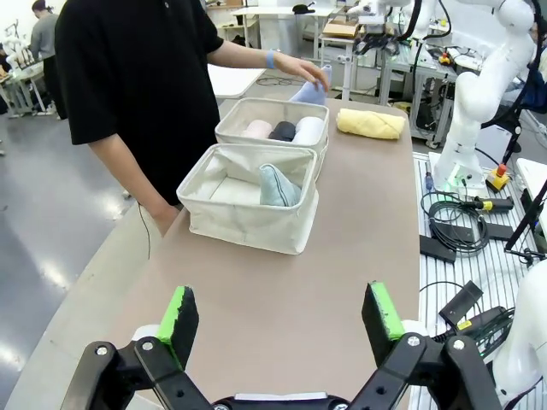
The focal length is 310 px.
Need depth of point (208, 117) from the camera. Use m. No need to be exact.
About 0.89 m from the camera.

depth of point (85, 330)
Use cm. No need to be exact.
It's roughly 141 cm from the lens.

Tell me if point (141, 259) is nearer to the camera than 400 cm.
Yes

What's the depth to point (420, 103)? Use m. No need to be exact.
Around 2.54 m.

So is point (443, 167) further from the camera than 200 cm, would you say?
No

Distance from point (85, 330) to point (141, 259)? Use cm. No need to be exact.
Straight line: 57 cm.

